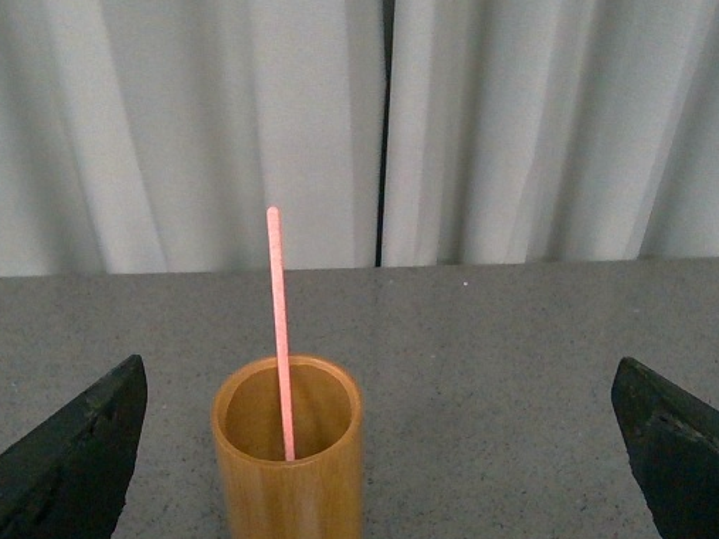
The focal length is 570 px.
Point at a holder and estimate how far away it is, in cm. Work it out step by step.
Position in the image: (290, 522)
Endpoints: (219, 466), (360, 466)
Size in pixels = 360 - 219 = 141 px
True size ≈ 7.3 cm
Distance from the camera = focal length * true size / size in pixels = 570 * 7.3 / 141 = 29.5 cm
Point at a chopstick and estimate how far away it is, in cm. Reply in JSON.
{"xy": [281, 325], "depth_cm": 32.9}
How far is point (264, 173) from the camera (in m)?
0.61
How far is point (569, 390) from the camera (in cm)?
48.3
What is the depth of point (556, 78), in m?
0.56
